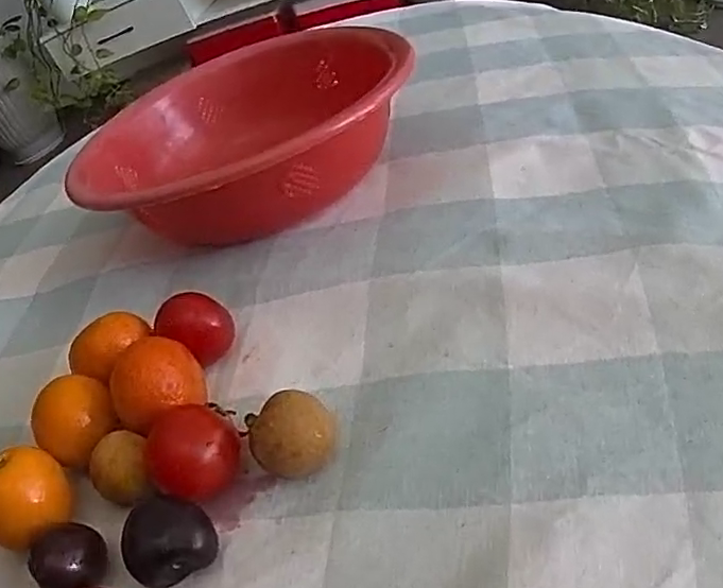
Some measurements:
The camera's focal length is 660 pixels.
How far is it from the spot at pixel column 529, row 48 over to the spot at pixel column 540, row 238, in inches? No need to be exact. 9 in
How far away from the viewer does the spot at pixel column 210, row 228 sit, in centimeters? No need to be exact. 30 cm
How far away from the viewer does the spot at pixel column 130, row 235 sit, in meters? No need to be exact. 0.38 m
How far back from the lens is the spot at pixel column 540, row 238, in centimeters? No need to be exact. 27 cm
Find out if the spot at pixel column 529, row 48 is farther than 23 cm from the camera yep
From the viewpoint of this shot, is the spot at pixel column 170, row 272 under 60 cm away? yep
